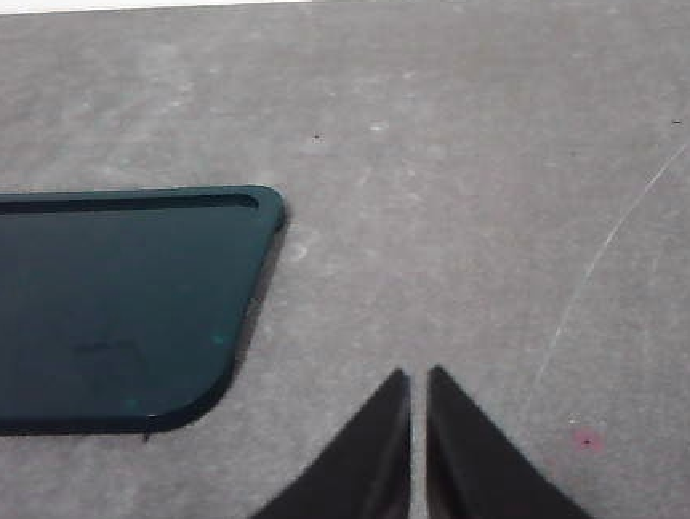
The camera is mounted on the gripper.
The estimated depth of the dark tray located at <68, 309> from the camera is 338 millimeters.
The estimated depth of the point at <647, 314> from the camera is 294 millimeters.
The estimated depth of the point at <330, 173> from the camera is 420 millimeters.
